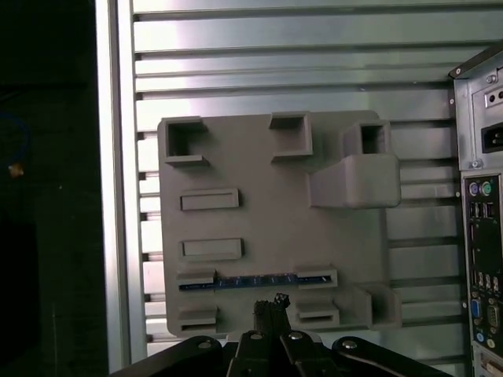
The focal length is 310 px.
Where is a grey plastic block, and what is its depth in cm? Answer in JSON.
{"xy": [198, 250], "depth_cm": 28.9}
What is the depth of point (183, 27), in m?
0.310
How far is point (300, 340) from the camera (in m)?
0.108
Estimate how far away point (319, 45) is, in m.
0.312
